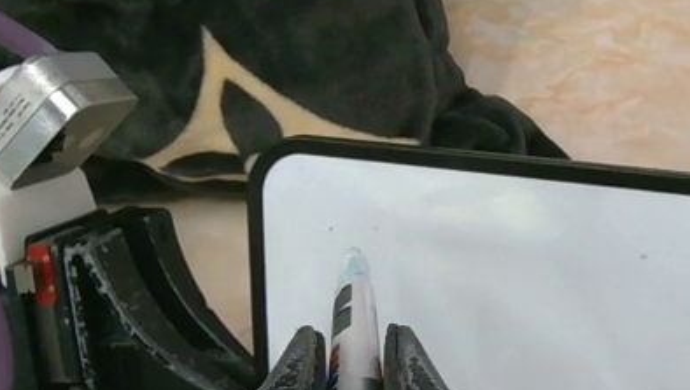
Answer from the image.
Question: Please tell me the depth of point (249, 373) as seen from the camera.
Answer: Its depth is about 27.8 cm.

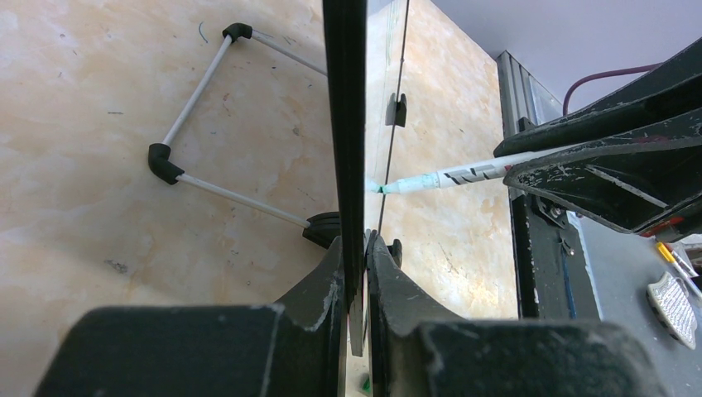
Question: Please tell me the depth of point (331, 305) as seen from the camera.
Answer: Its depth is about 8.5 cm.

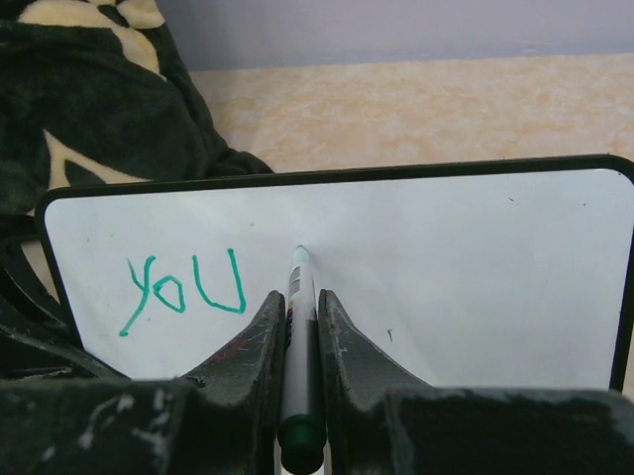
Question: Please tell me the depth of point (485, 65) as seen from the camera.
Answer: Its depth is about 53.1 cm.

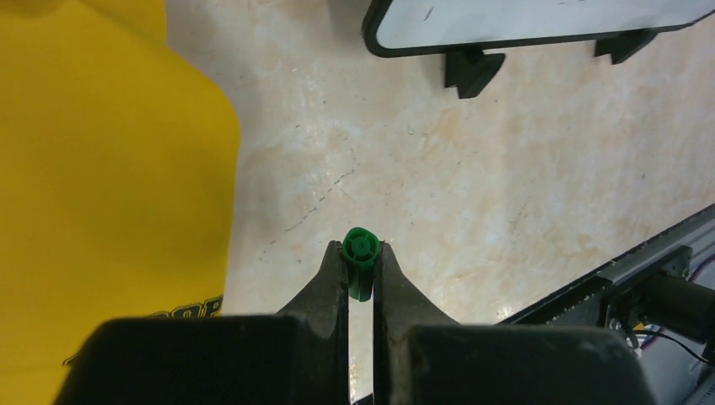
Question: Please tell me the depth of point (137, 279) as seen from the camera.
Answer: Its depth is about 11.7 cm.

